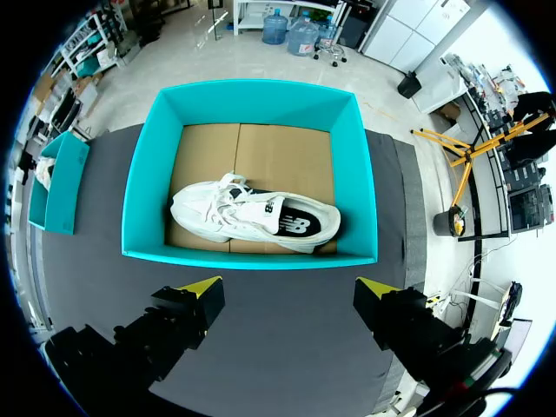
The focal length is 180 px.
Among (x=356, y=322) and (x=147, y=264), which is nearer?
(x=147, y=264)

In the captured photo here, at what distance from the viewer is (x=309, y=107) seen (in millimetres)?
318

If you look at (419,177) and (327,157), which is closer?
(327,157)

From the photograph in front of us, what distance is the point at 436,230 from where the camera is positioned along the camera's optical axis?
1311 mm

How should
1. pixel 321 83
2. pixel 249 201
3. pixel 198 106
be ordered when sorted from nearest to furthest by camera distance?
pixel 249 201, pixel 198 106, pixel 321 83

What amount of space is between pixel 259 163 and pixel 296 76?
156.8cm

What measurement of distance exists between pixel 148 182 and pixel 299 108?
12.48 inches

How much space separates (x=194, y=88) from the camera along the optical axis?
0.779 feet

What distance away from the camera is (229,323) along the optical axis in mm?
310

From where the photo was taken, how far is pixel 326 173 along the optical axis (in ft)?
1.258

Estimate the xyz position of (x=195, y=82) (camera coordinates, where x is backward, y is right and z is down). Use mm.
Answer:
(-232, -169, -234)

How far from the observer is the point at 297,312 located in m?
0.335

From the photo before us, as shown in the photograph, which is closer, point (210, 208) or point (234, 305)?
point (210, 208)

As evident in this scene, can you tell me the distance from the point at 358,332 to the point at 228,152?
504mm

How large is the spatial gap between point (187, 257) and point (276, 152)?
0.890 ft

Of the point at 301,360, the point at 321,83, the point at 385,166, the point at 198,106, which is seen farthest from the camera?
the point at 321,83

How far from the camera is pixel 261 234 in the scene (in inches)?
9.34

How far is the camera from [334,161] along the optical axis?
1.248 ft

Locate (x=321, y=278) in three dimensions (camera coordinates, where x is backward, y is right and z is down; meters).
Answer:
(-0.353, 0.063, 0.131)

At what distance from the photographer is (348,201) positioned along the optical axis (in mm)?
317

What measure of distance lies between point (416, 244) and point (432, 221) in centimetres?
136.1

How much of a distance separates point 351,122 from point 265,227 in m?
0.239

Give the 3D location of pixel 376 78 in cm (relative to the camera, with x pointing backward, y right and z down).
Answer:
(-156.4, 103.9, -162.8)
